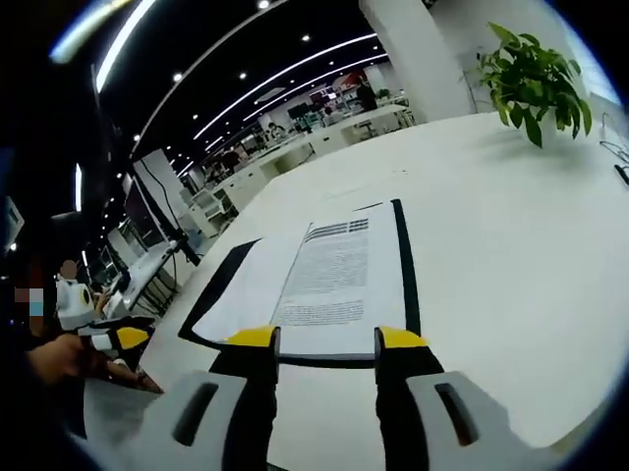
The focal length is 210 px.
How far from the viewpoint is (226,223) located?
10.785 ft

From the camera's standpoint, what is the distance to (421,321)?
19.2 cm

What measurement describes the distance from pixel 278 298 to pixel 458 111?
298.7cm

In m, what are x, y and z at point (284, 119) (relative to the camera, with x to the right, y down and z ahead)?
(-1.225, -3.859, 5.724)

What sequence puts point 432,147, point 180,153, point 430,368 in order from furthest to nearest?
point 180,153 → point 432,147 → point 430,368

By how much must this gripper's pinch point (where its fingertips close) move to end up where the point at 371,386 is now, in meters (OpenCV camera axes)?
(0.042, 0.079, 0.035)

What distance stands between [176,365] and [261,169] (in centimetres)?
262.2

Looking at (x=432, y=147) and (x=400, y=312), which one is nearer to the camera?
(x=400, y=312)

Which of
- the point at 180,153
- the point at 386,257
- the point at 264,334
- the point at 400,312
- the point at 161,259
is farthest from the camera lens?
the point at 180,153

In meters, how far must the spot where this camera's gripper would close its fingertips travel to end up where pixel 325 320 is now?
0.118

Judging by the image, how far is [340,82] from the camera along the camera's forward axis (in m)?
5.378

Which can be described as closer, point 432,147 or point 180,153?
point 432,147

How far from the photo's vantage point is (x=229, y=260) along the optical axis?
0.539 m

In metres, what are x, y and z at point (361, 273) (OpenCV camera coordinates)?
(0.051, 0.045, 0.275)

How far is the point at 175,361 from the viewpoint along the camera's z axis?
0.288 m

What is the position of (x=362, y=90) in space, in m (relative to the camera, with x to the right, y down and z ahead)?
(0.809, -3.104, 3.432)

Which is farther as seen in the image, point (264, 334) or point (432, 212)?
point (432, 212)

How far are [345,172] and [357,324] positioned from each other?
0.576 metres

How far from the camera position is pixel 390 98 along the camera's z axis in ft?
13.641

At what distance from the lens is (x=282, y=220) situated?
1.931 ft

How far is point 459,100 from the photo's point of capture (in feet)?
5.852

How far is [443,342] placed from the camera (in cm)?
16.1

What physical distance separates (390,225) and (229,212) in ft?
10.977

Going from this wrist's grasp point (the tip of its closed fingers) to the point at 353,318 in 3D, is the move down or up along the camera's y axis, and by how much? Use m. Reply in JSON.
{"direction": "down", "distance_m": 0.027}

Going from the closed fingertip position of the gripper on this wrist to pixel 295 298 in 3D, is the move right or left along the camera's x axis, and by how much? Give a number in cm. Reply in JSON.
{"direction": "left", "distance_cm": 4.4}

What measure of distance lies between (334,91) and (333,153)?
4429 millimetres

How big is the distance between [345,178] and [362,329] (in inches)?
20.63
